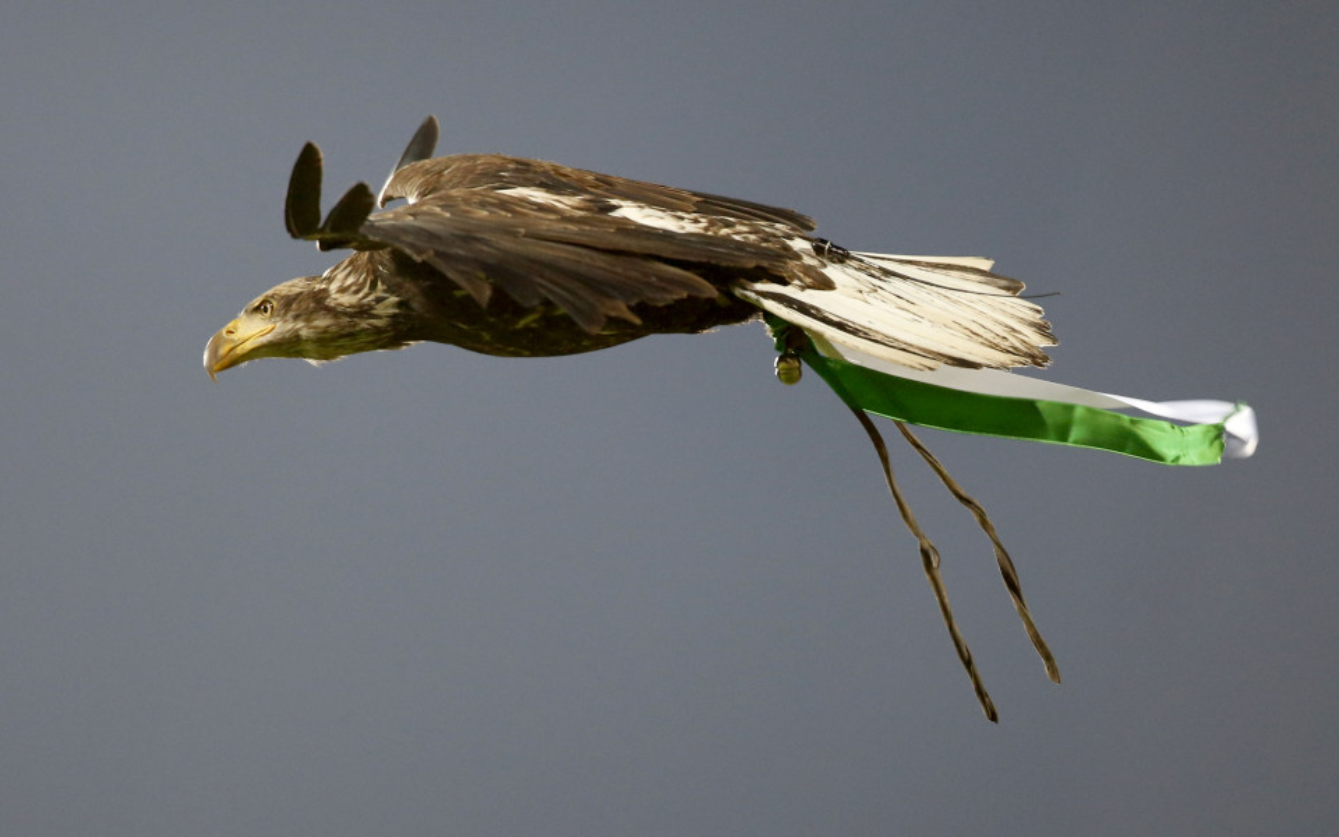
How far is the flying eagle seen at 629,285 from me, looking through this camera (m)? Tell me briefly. Roughly 1.51 meters.
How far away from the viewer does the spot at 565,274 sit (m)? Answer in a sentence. The depth is 1.50 meters.
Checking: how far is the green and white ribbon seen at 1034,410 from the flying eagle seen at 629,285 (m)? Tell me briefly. Around 0.40 meters, point to point.
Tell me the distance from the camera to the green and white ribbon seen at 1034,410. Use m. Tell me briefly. Depth: 1.70 meters.
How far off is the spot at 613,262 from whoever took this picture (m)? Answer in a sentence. It's 1.52 meters away.
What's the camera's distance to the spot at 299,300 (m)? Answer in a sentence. It's 1.67 meters away.
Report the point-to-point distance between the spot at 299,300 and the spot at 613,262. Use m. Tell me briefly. Roughly 0.30 meters in a straight line.
